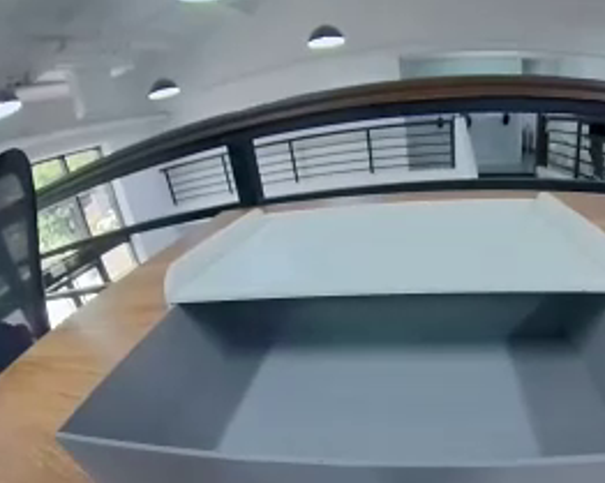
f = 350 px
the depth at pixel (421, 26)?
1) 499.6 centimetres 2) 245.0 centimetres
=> 1)
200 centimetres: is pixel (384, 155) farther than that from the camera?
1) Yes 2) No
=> 1)
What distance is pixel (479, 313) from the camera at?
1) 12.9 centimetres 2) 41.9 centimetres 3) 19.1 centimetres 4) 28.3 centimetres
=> 3)
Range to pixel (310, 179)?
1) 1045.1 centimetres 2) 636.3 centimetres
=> 2)
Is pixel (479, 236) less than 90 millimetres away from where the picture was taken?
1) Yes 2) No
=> 2)
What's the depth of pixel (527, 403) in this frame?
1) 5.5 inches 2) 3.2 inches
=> 1)
